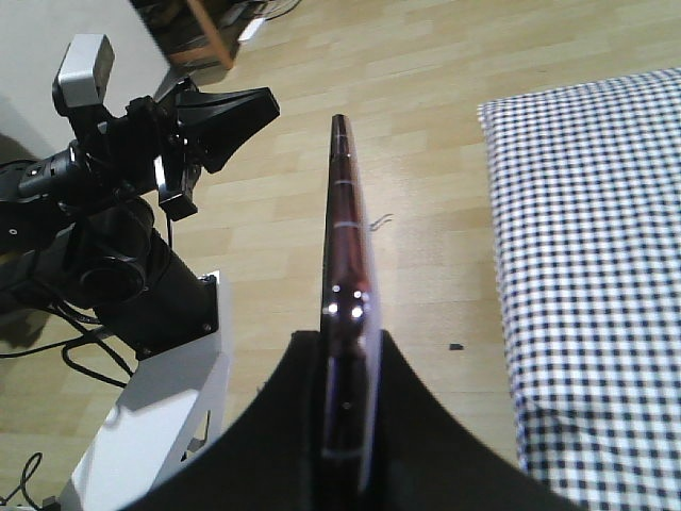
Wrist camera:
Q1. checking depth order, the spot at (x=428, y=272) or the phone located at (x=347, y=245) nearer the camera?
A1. phone located at (x=347, y=245)

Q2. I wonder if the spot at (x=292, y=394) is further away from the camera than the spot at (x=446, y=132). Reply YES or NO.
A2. NO

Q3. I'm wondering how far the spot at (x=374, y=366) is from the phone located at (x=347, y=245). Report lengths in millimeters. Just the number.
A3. 28

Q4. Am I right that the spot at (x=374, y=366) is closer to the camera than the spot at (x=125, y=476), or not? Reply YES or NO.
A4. YES

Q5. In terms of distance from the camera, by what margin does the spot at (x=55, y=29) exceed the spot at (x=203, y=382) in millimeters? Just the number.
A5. 1504

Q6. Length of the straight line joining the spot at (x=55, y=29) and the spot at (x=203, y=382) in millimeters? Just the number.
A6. 2009

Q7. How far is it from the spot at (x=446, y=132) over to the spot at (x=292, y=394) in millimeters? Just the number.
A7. 1864

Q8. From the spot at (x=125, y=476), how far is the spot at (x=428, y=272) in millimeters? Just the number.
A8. 1135

